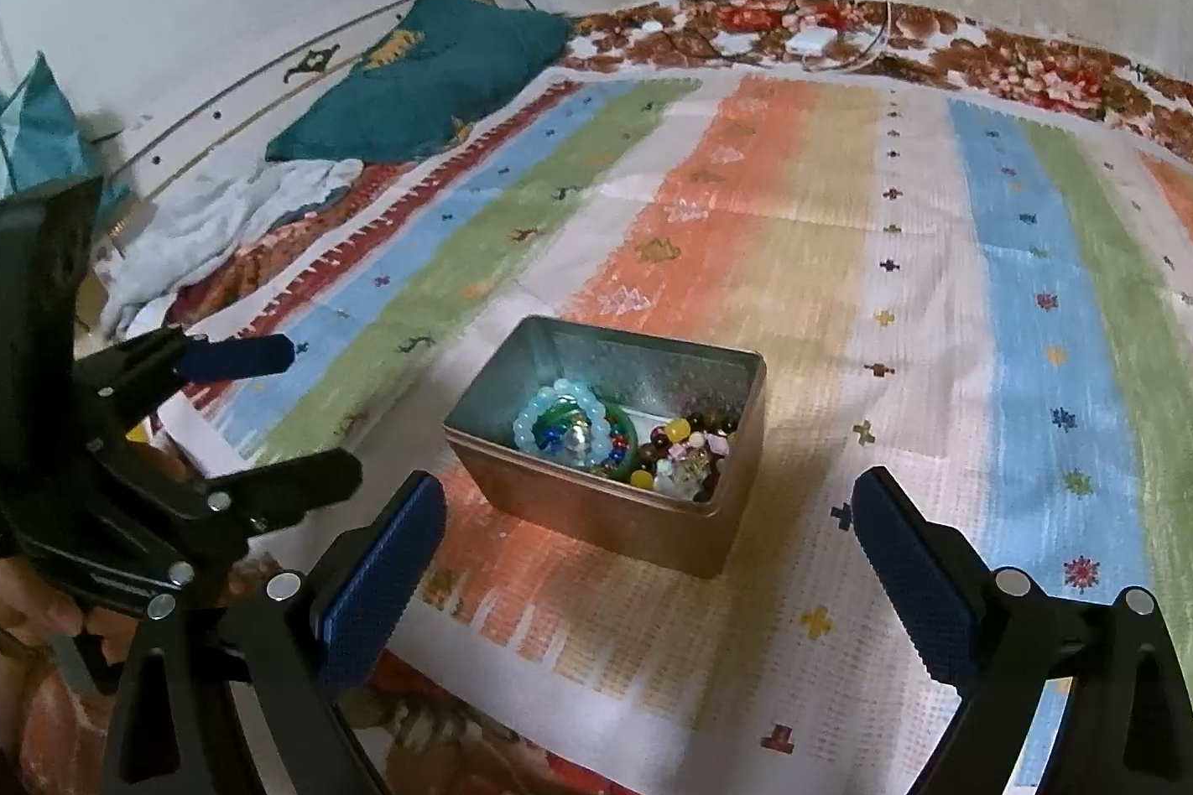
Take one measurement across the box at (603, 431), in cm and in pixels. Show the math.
Actual size: about 11.1 cm
Edges: (573, 537), (633, 333)
Size in pixels = sqrt((633 - 573)^2 + (537 - 333)^2) = 213 px
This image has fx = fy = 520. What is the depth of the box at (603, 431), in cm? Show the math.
Depth = focal length * actual size / size in pixels = 520 * 11.1 / 213 = 27.1 cm
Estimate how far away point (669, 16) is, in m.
0.993
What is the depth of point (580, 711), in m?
0.184
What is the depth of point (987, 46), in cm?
69.6
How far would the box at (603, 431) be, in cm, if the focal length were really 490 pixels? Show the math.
Depth = focal length * actual size / size in pixels = 490 * 11.1 / 213 = 25.5 cm
